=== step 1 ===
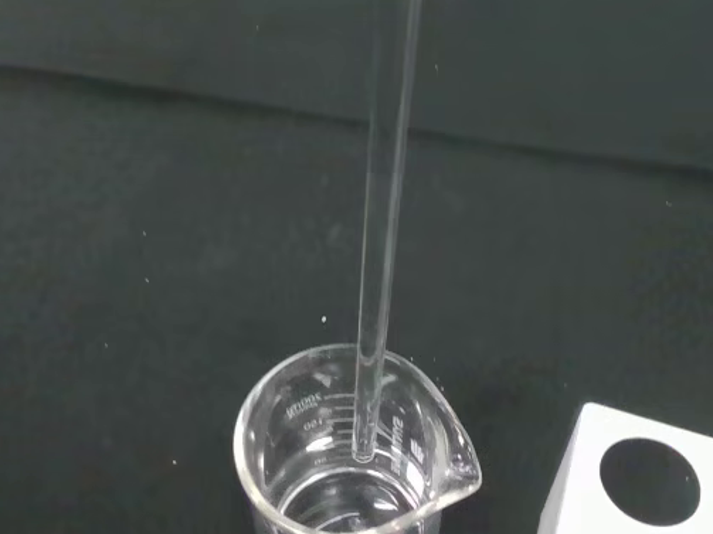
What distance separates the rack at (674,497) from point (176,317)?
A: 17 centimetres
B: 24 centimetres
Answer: B
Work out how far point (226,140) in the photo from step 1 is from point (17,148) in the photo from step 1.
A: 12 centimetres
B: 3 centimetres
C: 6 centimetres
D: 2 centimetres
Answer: A
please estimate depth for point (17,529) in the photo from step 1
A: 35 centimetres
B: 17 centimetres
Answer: A
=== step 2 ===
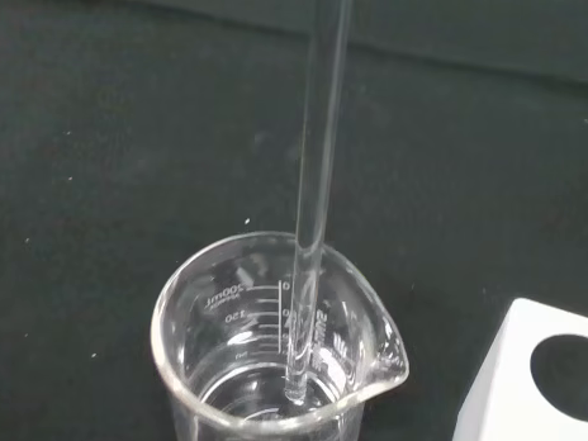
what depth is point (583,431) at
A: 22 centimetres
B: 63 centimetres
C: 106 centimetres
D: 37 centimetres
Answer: A
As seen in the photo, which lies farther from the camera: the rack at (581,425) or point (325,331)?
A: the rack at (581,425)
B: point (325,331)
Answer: B
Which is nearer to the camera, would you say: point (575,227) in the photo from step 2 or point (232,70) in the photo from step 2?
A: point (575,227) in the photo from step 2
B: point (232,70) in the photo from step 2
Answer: A
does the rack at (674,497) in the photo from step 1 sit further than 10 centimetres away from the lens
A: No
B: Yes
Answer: B
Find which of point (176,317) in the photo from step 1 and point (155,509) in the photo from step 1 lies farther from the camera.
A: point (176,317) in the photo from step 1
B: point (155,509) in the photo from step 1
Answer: A
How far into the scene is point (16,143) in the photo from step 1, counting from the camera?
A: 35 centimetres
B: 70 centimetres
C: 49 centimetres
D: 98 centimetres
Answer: C
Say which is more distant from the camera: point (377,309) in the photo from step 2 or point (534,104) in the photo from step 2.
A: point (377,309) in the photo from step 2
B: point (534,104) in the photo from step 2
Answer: B
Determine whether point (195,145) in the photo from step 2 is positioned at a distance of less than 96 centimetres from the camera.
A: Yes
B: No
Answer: A
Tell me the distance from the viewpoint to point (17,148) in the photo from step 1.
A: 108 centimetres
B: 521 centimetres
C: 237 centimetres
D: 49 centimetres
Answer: D
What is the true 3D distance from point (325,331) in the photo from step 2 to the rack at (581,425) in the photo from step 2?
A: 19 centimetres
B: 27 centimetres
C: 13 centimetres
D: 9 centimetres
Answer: D
